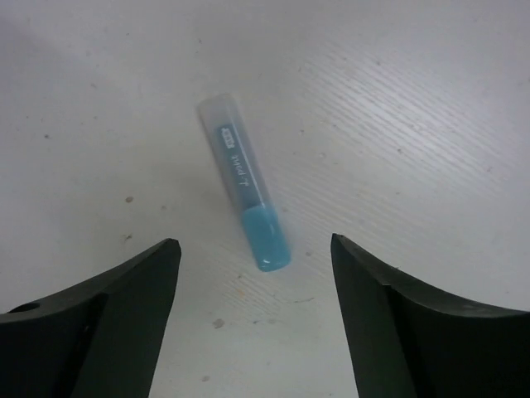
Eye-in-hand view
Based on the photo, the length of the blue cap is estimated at 4.4 cm.
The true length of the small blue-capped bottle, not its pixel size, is 11.9 cm.
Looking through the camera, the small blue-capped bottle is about 21.4 cm away.
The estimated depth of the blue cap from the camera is 21.1 cm.
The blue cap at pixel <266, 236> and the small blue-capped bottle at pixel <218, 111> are 8.7 cm apart.
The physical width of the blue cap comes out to 2.3 cm.
